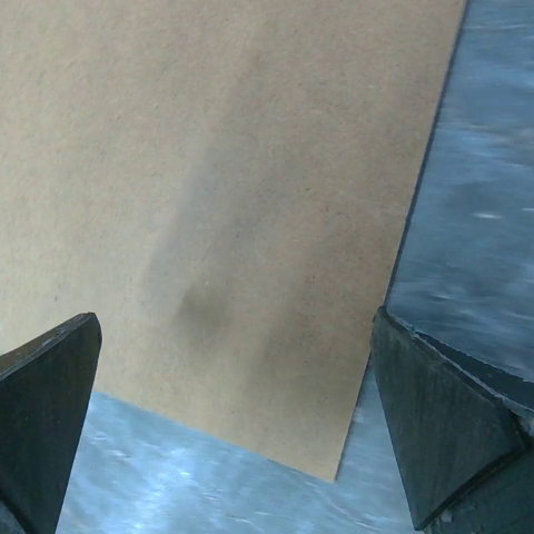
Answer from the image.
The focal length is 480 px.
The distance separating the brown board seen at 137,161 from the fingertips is 7.8 centimetres.
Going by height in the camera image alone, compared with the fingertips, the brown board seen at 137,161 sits higher.
